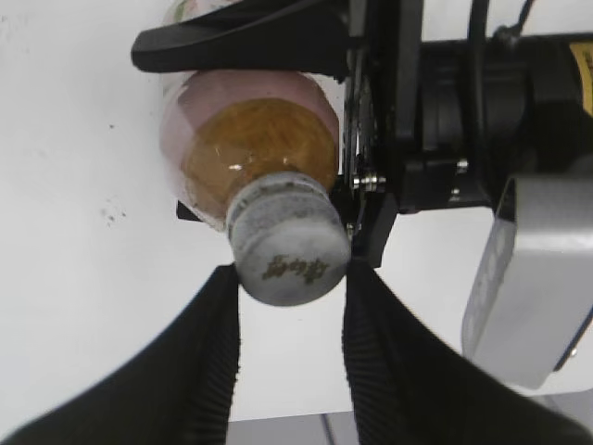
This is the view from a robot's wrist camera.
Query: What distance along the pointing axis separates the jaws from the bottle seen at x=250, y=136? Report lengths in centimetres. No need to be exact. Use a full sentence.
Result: The approach depth from the fingertips to the bottle seen at x=250, y=136 is about 3 cm.
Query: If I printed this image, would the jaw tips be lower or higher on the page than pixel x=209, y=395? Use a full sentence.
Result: The jaw tips are higher in the image.
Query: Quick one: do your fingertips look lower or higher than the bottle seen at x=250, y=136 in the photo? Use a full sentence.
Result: The fingertips are lower in the photo.
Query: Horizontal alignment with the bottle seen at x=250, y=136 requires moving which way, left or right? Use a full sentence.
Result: To grasp the bottle seen at x=250, y=136, the jaws have to slide left.
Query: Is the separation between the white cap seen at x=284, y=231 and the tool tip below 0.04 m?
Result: yes
